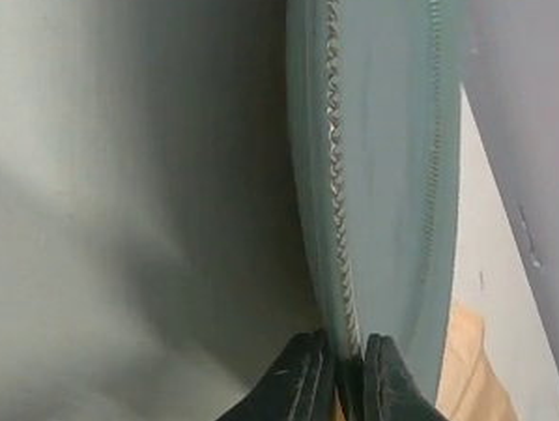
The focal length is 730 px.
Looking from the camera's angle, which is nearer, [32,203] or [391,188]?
[32,203]

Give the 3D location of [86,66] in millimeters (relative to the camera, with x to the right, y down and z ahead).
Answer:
(-33, -25, 135)

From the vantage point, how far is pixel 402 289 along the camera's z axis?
24.2cm

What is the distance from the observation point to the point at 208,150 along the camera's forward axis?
0.550 ft

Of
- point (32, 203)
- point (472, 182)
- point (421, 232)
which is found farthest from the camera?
point (472, 182)

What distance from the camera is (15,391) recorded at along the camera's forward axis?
0.384 ft

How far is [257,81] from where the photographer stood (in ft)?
0.617

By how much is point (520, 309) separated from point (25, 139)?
47.3cm

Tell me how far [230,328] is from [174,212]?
34 mm

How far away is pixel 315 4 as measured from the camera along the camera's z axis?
0.142 m

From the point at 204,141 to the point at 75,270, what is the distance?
1.89 inches

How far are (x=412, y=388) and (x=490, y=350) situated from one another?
0.352m

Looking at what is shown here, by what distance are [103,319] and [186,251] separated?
28mm

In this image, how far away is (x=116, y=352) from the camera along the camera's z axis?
0.138m

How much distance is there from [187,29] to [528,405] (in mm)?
503

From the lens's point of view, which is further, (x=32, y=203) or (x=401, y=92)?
(x=401, y=92)

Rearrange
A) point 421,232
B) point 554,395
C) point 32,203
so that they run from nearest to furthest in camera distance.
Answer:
point 32,203 < point 421,232 < point 554,395

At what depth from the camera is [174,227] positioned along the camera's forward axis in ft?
0.510

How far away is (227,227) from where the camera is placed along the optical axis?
173mm

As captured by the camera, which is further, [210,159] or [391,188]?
[391,188]

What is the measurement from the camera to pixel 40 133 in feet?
0.408

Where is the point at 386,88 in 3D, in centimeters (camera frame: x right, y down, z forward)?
(3.4, -3.9, 23.5)

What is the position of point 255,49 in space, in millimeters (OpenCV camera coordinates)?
(-6, -40, 188)
